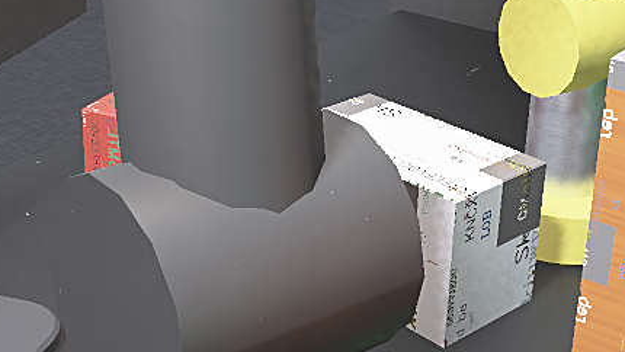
Prompt: Do you think the surface at (x=35, y=138) or the surface at (x=473, y=298) is closer to the camera?
Response: The closer one is the surface at (x=473, y=298).

Prompt: I'd like to know the distance between the surface at (x=455, y=274) and the surface at (x=473, y=298).
Response: Just about 24 mm.

Prompt: I need the actual distance from the surface at (x=483, y=178) to the surface at (x=433, y=300), not the on-screen one.
Response: Straight line: 62 mm.

Prompt: How far do you reckon the surface at (x=48, y=66) is from the surface at (x=231, y=88)?
Response: Close to 2580 mm.

Prompt: Depth reading at the surface at (x=483, y=178)?
Response: I'd say 545 mm.

Prompt: Quick one: depth of the surface at (x=231, y=88)?
Response: It's about 335 mm away.

Prompt: What is the distance between the camera and the surface at (x=455, y=274)?
Response: Depth: 541 mm.

Prompt: Find the depth of the surface at (x=433, y=300).
Response: Close to 550 mm.

